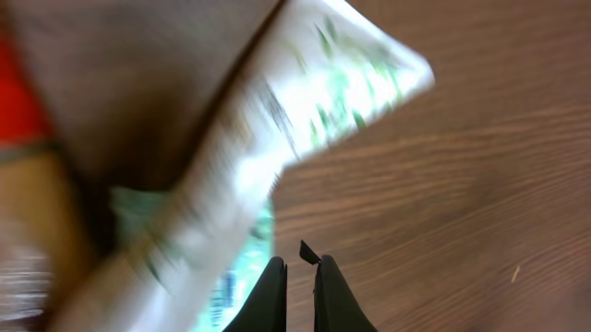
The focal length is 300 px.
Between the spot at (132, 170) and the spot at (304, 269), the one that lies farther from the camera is the spot at (304, 269).
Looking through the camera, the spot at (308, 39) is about 11.9 centimeters away.
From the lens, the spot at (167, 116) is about 15.0 centimeters away.
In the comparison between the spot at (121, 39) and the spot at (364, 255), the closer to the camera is the spot at (121, 39).
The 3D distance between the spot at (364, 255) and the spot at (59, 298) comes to 18.6 centimeters.
